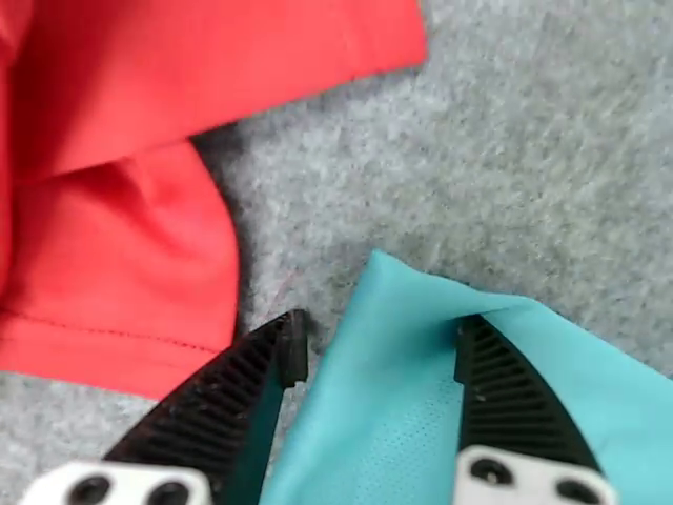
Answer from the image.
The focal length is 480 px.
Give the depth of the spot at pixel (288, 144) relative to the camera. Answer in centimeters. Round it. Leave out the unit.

11

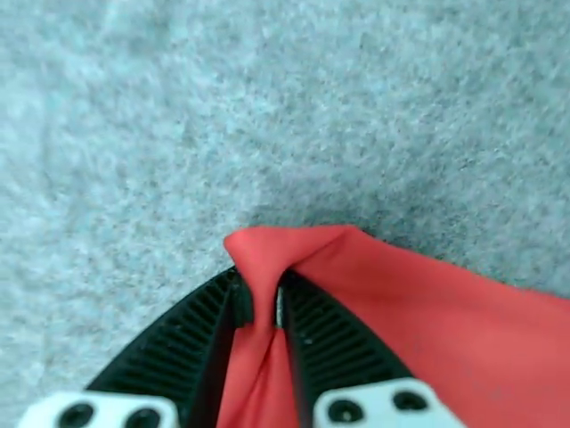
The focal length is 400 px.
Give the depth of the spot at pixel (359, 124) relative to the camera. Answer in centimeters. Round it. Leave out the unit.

11

